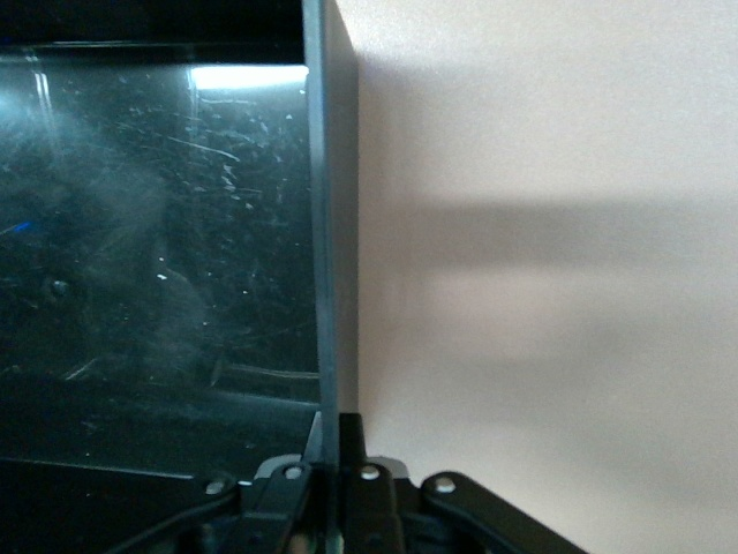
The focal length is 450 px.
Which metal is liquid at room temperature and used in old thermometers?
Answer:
Mercury
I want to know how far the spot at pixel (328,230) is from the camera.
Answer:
10.1 centimetres
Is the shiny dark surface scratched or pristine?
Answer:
It is scratched and marked with small specks.
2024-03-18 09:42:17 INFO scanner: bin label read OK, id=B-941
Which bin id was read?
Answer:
B-941
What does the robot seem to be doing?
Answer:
Gripping the edge of a container
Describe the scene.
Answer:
A black gripper reaches in from the bottom, with its jaws at the edge of a dark, shiny container on the left. The container's surface is scratched and reflects a bright light. To the right is a plain, pale surface with soft shadows across it.
